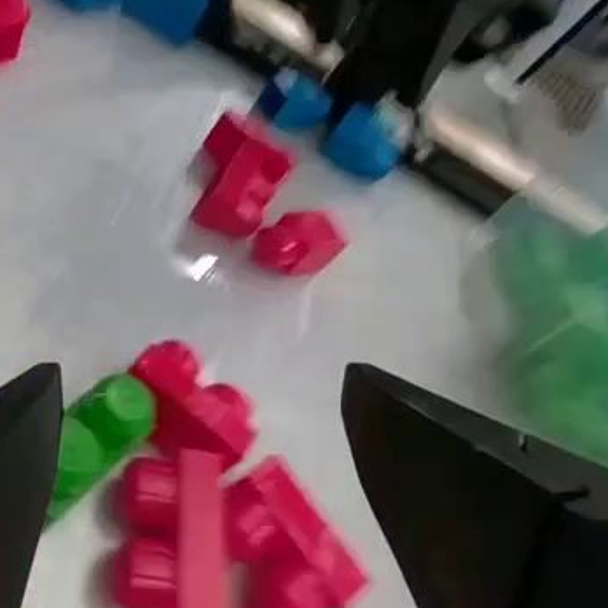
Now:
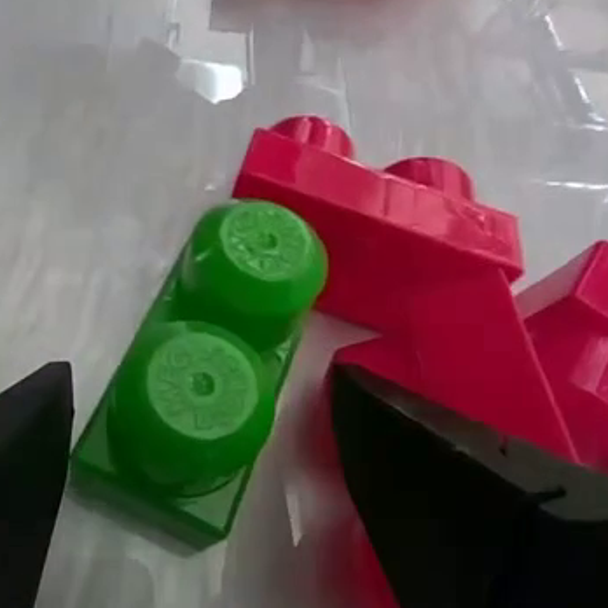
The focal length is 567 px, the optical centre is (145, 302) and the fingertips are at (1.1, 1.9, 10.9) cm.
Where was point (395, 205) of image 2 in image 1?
[202, 406]
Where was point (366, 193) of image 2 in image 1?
[191, 395]
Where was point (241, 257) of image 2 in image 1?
[116, 405]
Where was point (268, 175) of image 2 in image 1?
[147, 370]
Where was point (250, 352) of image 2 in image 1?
[102, 446]
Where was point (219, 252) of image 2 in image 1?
[106, 399]
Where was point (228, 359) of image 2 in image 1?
[89, 443]
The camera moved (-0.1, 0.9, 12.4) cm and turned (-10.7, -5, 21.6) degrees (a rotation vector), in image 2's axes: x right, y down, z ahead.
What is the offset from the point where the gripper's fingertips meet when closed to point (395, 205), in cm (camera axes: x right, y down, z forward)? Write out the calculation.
In image 1: (202, 406)
Lens distortion: small
Without the rotation = (202, 406) rotated by (10.7, 5, -21.6) degrees = (265, 265)
Shift in x = 265 - 395 = -130 px
Pixels from centre = 265 - 145 = 120 px
Depth = (focal length * move right - pixels from centre * move ahead) / shift = (567 * (-0.1) - 120 * 12.4) / (-130) = (-56.7 - 1488) / (-130) = -1544.7 / (-130) = 11.9 cm
Right of the camera = (x - centre x) * depth / focal length = (395 - 145) * 11.9 / 567 = 5.2 cm
Down from the camera = (y - centre y) * depth / focal length = (205 - 302) * 11.9 / 567 = -2.0 cm
Offset = (right, down, depth) - fingertips = (5.2, -2.0, 11.9) - (1.1, 1.9, 10.9) = (4.1, -3.9, 1.0) cm
Is that point where the fingertips would close? no
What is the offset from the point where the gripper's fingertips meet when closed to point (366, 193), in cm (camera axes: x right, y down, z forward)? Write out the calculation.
In image 1: (191, 395)
Lens distortion: small
Without the rotation = (191, 395) rotated by (10.7, 5, -21.6) degrees = (251, 258)
Shift in x = 251 - 366 = -115 px
Pixels from centre = 251 - 145 = 106 px
Depth = (focal length * move right - pixels from centre * move ahead) / shift = (567 * (-0.1) - 106 * 12.4) / (-115) = (-56.7 - 1314.4) / (-115) = -1371.1 / (-115) = 11.9 cm
Right of the camera = (x - centre x) * depth / focal length = (366 - 145) * 11.9 / 567 = 4.6 cm
Down from the camera = (y - centre y) * depth / focal length = (193 - 302) * 11.9 / 567 = -2.3 cm
Offset = (right, down, depth) - fingertips = (4.6, -2.3, 11.9) - (1.1, 1.9, 10.9) = (3.5, -4.2, 1.0) cm
Is that point where the fingertips would close? no
